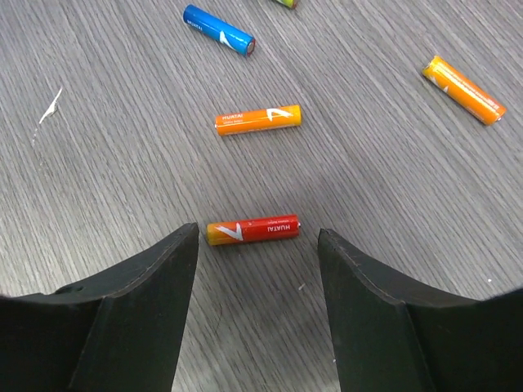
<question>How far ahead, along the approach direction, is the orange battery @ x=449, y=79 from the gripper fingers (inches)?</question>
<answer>Roughly 2.4 inches.</answer>
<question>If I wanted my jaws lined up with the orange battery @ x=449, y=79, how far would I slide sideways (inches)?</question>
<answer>3.7 inches to the right.</answer>
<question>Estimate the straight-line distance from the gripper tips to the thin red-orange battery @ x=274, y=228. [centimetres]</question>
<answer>Roughly 0.9 centimetres.</answer>
